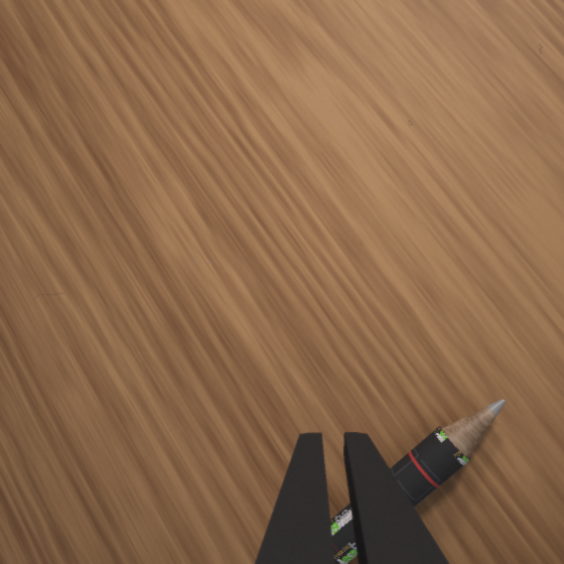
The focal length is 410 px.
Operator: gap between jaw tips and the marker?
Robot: 3.7 in
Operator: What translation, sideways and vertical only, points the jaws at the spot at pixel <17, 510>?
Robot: left 7.0 in, down 5.5 in
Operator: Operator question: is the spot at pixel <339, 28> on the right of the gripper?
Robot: yes
